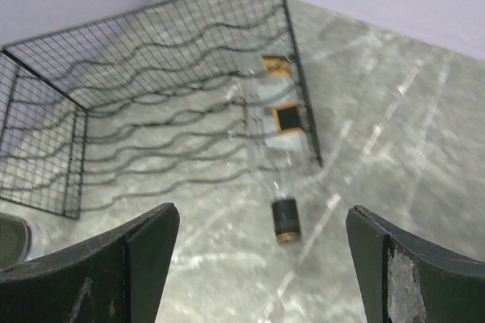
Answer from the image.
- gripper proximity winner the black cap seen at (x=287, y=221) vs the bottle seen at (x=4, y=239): the black cap
